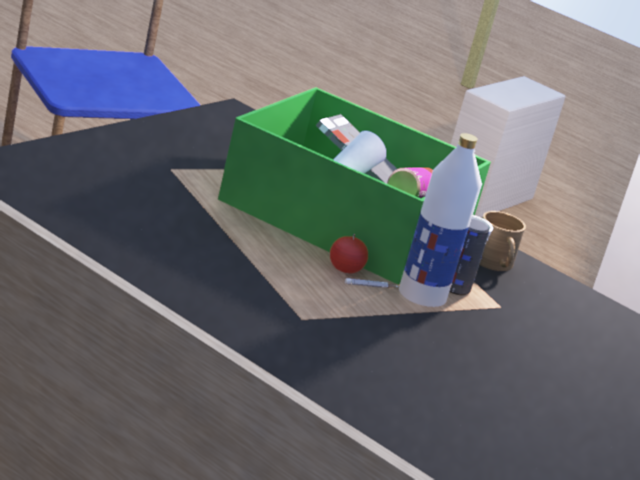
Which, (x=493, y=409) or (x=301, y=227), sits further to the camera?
(x=301, y=227)

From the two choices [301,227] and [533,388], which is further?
[301,227]

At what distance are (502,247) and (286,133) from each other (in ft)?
1.612

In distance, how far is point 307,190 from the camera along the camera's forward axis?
2.796 meters

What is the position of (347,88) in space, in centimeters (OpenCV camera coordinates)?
(10.7, -58.9, 594.9)

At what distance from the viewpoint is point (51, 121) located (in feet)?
16.419

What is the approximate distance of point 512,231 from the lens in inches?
113.13

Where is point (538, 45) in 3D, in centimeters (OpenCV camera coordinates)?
(101.1, -90.0, 707.6)

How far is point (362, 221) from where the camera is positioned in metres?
2.756

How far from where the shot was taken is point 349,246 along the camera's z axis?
271.5 cm

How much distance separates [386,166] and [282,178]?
9.31 inches

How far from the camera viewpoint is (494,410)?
7.987 ft

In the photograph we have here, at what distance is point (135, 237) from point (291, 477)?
89.8 centimetres

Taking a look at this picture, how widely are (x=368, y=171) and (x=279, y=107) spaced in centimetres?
23.6

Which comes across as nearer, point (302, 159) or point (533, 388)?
point (533, 388)

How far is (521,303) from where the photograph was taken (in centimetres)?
280.5

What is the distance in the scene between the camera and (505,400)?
2.471 meters
